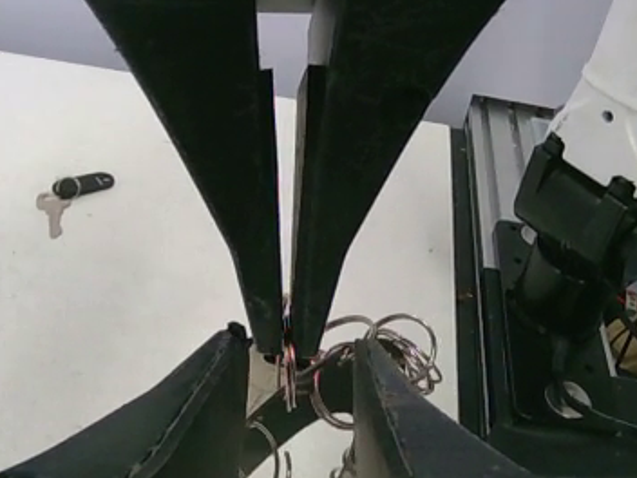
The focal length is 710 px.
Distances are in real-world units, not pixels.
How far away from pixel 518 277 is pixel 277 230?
1.326 ft

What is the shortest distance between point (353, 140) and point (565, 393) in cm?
38.3

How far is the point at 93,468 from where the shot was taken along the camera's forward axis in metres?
0.079

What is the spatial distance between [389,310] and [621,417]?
16.7 centimetres

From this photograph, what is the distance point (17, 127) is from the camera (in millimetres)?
618

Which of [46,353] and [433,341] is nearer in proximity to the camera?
[46,353]

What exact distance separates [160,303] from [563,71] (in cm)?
46.9

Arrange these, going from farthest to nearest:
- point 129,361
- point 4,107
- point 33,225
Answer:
point 4,107 > point 33,225 > point 129,361

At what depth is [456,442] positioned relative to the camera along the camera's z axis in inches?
3.48

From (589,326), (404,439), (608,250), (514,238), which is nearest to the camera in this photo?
(404,439)

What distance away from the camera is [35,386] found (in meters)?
0.420

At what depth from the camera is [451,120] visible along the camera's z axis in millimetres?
759

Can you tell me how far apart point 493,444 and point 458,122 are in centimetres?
41.6

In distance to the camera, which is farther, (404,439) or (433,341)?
(433,341)

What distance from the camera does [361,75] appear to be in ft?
0.343

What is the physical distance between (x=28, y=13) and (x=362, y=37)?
0.736 metres

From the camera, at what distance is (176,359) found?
44.9 centimetres

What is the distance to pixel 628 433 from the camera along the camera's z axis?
44.1 cm

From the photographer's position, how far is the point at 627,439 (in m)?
0.441

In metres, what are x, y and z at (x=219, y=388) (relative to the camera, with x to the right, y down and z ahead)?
(-0.016, 0.024, 0.113)

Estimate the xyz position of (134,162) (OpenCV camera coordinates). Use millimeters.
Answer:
(-154, -64, 599)

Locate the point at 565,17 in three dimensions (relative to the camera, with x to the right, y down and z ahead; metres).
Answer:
(0.233, -0.209, 0.677)

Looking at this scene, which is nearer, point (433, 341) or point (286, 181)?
point (433, 341)
